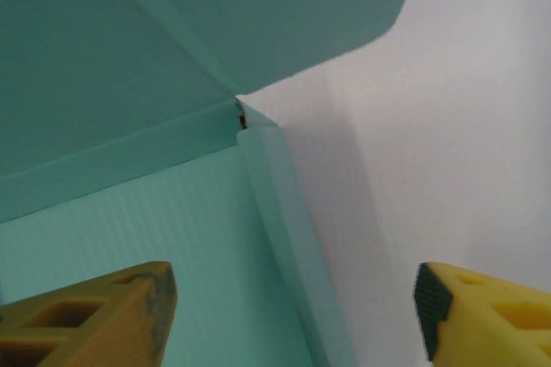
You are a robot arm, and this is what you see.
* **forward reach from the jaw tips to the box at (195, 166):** 5 centimetres
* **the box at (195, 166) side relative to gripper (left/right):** Left
